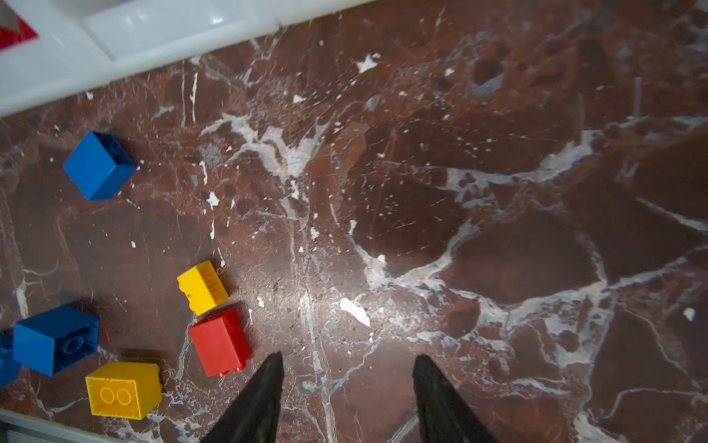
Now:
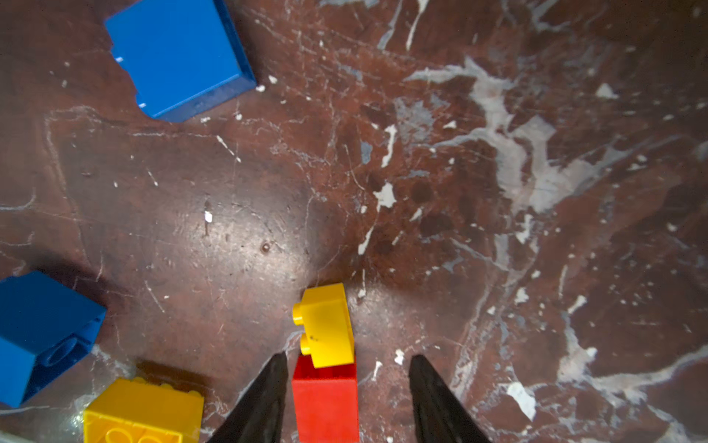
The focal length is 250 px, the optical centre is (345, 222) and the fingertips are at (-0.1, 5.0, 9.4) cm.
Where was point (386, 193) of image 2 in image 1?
[212, 198]
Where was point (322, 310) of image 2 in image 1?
[189, 275]
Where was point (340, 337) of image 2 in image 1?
[203, 290]
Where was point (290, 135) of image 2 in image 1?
[157, 185]
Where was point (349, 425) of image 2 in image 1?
[230, 352]
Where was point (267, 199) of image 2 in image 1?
[157, 224]
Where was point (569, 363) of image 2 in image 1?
[372, 272]
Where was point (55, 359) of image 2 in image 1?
[71, 349]
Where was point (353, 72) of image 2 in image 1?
[174, 143]
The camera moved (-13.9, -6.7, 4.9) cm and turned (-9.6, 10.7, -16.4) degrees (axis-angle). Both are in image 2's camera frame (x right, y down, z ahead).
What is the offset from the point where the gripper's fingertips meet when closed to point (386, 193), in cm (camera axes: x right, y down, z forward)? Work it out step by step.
Same point in image 1: (212, 198)
Lens distortion: small
Without the rotation = (212, 198) rotated by (9.6, -10.7, 16.4) degrees = (158, 98)
Shift in x = 158 − 386 = -228 px
Pixels from centre = 158 − 345 = -187 px
Depth = (focal length × move right − pixels from centre × move ahead) ÷ shift = (250 × (-13.9) − (-187) × 4.9) ÷ (-228) = (-3475 − (-916.3)) ÷ (-228) = -2558.7 ÷ (-228) = 11.2 cm
Right of the camera = (x − centre x) × depth ÷ focal length = (386 − 345) × 11.2 ÷ 250 = 1.8 cm
Down from the camera = (y − centre y) × depth ÷ focal length = (193 − 222) × 11.2 ÷ 250 = -1.3 cm
From the fingertips = (right, down, depth) − fingertips = (1.8, -1.3, 11.2) − (-0.1, 5.0, 9.4) = (1.9, -6.3, 1.8) cm
Would the fingertips close on that exact spot? no
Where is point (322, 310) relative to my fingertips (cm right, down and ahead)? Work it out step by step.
Same point in image 1: (189, 275)
Lens distortion: small
Without the rotation = (189, 275) rotated by (9.6, -10.7, 16.4) degrees = (112, 178)
Shift in x = 112 − 322 = -210 px
Pixels from centre = 112 − 345 = -233 px
Depth = (focal length × move right − pixels from centre × move ahead) ÷ shift = (250 × (-13.9) − (-233) × 4.9) ÷ (-210) = (-3475 − (-1141.7)) ÷ (-210) = -2333.3 ÷ (-210) = 11.1 cm
Right of the camera ≈ -1.0 cm
Down from the camera ≈ 3.6 cm
From the fingertips = (right, down, depth) − fingertips = (-1.0, 3.6, 11.1) − (-0.1, 5.0, 9.4) = (-0.9, -1.4, 1.7) cm
Would the fingertips close on that exact spot? no
